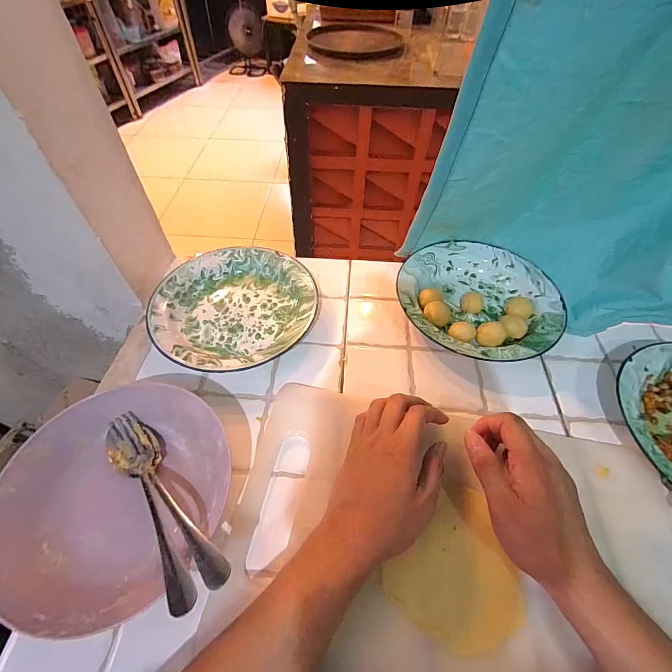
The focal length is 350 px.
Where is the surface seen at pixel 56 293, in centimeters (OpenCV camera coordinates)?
(-39.0, -5.9, 48.7)

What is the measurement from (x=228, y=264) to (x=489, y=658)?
515mm

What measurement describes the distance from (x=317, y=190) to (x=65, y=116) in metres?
1.047

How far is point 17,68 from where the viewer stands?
0.293 metres

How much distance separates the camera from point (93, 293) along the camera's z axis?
485mm

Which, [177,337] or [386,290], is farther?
[386,290]

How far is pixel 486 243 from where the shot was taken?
0.529m

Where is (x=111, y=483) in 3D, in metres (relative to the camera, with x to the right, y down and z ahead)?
(-0.214, 0.140, 0.332)

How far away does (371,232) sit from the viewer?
1.418 meters

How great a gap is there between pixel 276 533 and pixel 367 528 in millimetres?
96

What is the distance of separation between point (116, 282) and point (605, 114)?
0.559m

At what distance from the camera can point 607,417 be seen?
39.4 cm

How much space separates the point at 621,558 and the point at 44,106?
66.5 cm

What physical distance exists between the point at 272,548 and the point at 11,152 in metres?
0.443

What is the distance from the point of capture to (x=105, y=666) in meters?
0.268

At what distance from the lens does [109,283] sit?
18.24 inches

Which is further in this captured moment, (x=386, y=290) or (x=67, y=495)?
(x=386, y=290)

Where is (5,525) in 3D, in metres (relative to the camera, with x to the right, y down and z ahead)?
(-0.276, 0.158, 0.291)

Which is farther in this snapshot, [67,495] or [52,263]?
[52,263]

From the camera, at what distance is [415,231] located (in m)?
0.451

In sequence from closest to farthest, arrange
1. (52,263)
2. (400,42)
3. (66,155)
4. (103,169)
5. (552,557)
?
(552,557) → (66,155) → (103,169) → (52,263) → (400,42)

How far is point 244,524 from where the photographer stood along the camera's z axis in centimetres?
32.4

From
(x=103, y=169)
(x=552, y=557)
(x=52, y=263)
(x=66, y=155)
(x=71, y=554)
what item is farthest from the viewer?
(x=52, y=263)
